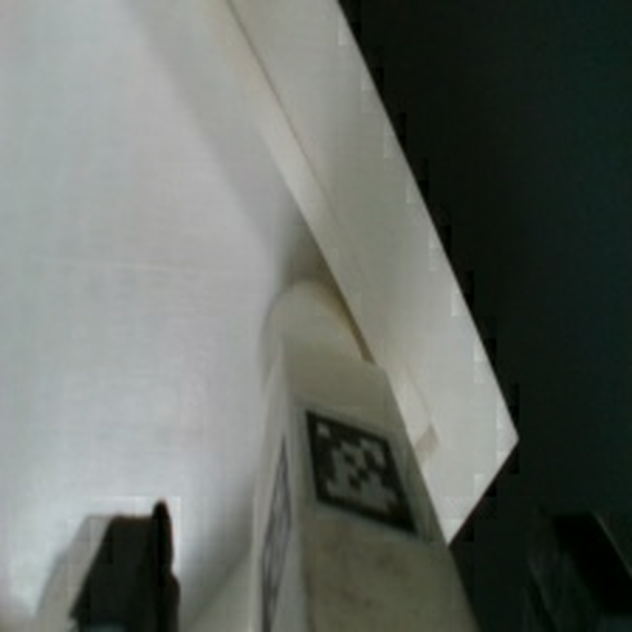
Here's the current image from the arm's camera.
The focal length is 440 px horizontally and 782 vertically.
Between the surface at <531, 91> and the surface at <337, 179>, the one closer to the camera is the surface at <337, 179>.
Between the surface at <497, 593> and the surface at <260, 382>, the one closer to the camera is the surface at <260, 382>.
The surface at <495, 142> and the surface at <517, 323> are 4.1cm apart.
